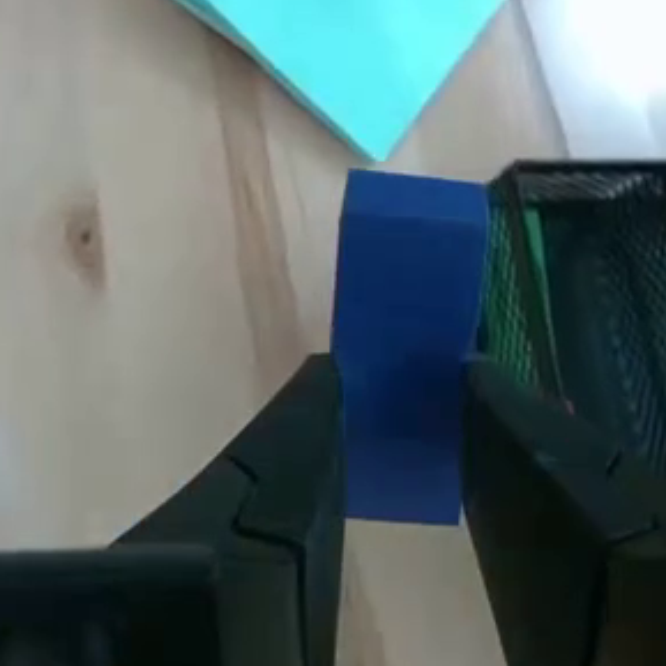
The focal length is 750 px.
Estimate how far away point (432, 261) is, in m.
0.098
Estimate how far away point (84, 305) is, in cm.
16.9
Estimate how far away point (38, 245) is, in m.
0.169
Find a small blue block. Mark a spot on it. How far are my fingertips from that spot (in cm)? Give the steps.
Where the fingertips would meet: at (419, 386), depth ~ 10.9 cm
Small blue block: at (411, 229), depth ~ 9.7 cm
Ahead = object depth - fingertip depth = 9.7 - 10.9 = -1.2 cm
Right of the fingertips ~ -0.2 cm
Down from the fingertips ~ -2.2 cm
Total distance = sqrt(ahead**2 + right**2 + down**2) = sqrt((-1.2)**2 + (-0.2)**2 + (-2.2)**2) = 2.5 cm
